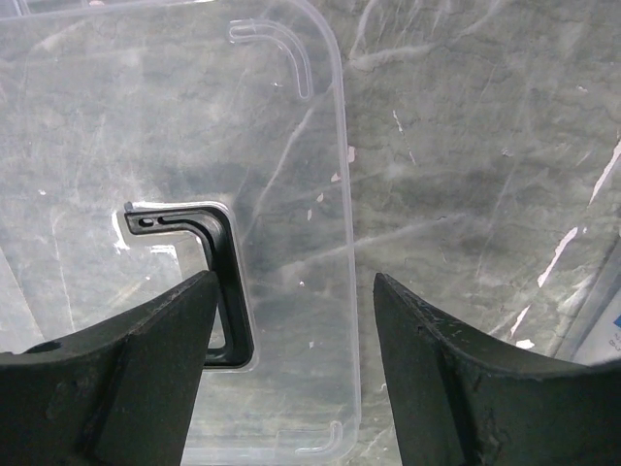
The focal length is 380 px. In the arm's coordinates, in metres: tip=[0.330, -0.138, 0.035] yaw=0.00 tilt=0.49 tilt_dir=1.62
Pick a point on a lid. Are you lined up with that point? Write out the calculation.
Lid: at (146, 104)
Going straight down, the gripper lands at: (314, 255)
Offset right in the picture ≈ -0.066 m
Offset up in the picture ≈ 0.066 m
Picture right, in the arm's axes = (cos(yaw), sin(yaw)) = (cos(0.00), sin(0.00)) = (1.000, 0.000)
Picture up, in the arm's axes = (-sin(yaw), cos(yaw)) = (0.000, 1.000)
Move = offset right * picture right + offset up * picture up = -0.066 * (1.000, 0.000) + 0.066 * (0.000, 1.000) = (-0.066, 0.066) m
New position = tip + move = (0.330, -0.138) + (-0.066, 0.066) = (0.264, -0.072) m
Distance to move = sqrt((-0.066)^2 + 0.066^2) = 0.093 m
Lined up (within 0.02 m)? 0.093 >= 0.02, so no
